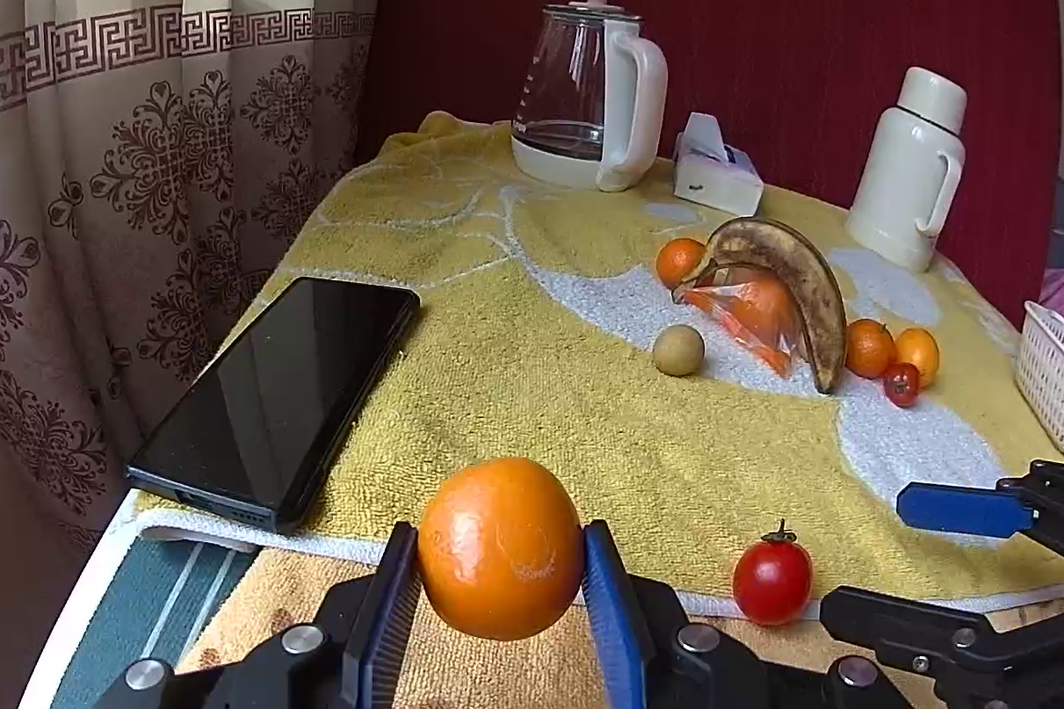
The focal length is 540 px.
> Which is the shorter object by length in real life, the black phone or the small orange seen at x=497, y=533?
The small orange
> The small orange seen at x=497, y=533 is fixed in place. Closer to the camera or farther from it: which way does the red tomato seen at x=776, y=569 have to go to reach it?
Closer
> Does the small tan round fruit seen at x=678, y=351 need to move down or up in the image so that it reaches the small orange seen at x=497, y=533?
Down
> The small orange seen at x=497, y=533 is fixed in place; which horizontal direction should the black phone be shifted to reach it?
Right
